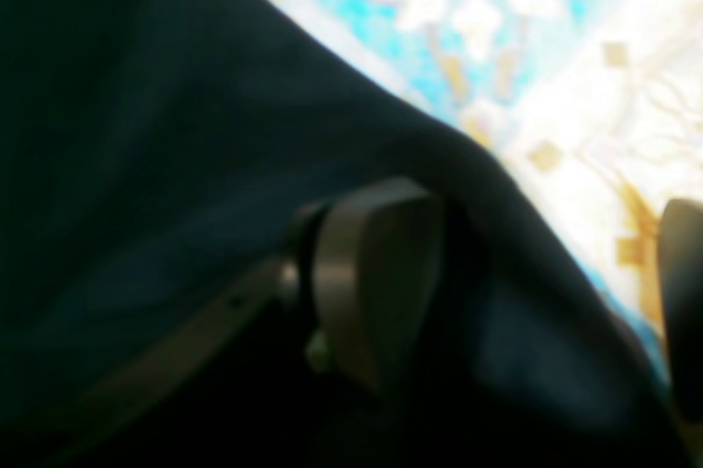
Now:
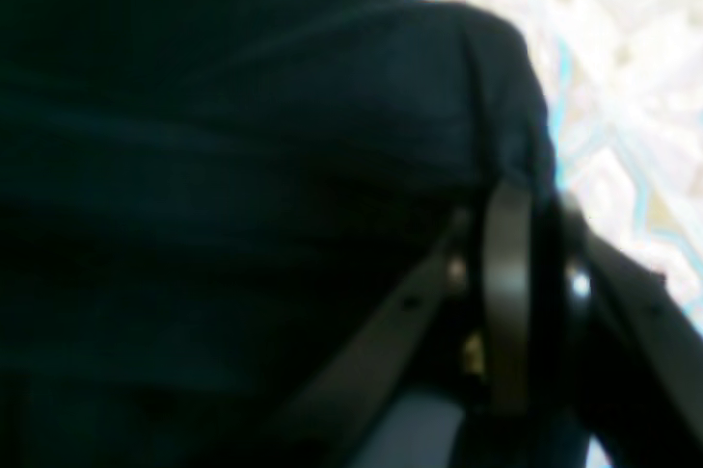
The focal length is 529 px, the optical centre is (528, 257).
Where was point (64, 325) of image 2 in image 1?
out of view
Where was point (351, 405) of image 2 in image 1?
on the gripper
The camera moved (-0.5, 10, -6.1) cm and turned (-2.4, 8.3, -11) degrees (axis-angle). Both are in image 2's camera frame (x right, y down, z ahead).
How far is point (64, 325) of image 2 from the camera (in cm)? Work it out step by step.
Match in image 1: out of view, so can't triangulate
Depth by eye: about 16.2 cm
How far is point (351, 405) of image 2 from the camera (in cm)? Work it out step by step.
Match in image 1: it moves with the camera, so can't triangulate
Depth by eye: about 6.4 cm
